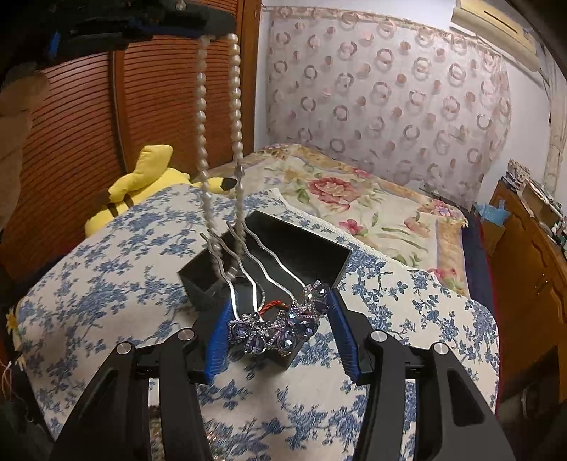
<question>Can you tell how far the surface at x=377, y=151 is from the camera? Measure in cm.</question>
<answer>Approx. 171.5 cm</answer>
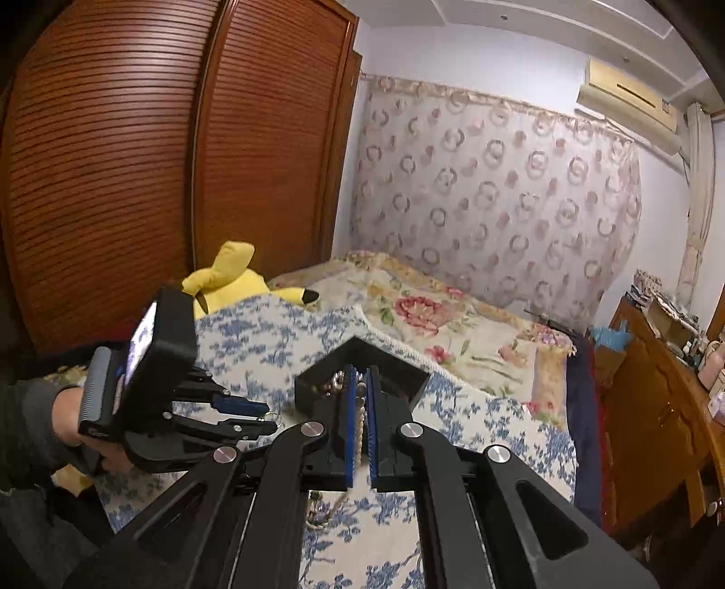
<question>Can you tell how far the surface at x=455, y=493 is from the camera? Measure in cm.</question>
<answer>Approx. 5.3 cm</answer>
